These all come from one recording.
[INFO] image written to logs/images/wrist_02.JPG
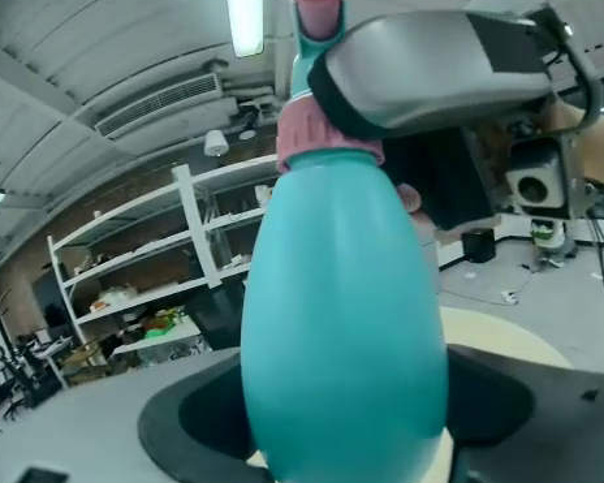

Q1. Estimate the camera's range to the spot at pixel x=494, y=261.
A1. ~221 centimetres

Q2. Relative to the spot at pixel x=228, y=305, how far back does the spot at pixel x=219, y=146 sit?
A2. ~28 centimetres

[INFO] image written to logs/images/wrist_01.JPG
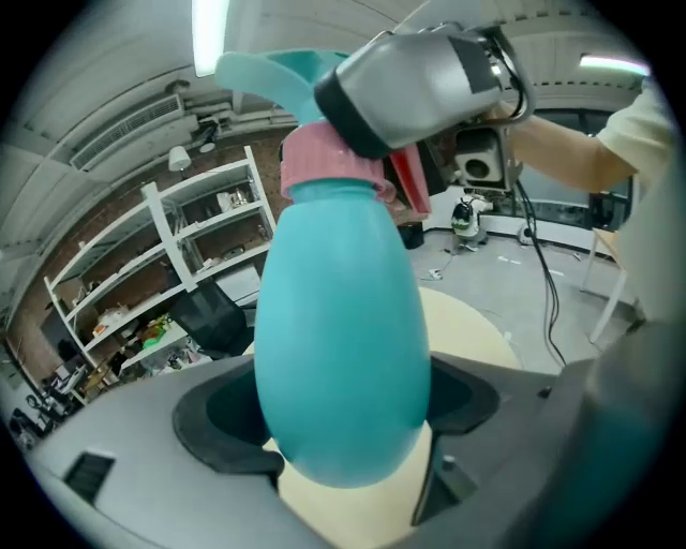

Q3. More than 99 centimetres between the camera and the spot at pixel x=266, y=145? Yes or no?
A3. yes

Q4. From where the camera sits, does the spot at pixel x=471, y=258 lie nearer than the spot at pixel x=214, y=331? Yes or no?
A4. no

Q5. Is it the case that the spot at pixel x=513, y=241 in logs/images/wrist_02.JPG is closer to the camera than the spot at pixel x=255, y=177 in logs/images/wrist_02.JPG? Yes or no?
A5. no

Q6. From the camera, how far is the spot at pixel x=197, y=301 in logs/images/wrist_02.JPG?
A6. ~124 centimetres

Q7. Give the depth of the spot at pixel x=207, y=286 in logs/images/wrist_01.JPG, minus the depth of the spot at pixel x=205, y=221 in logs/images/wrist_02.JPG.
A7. -88 centimetres

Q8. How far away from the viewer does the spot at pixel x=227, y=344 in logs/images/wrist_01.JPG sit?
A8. ~111 centimetres

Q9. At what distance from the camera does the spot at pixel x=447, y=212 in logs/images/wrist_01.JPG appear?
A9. ~360 centimetres

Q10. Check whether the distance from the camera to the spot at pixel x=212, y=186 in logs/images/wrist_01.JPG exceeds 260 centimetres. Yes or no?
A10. no

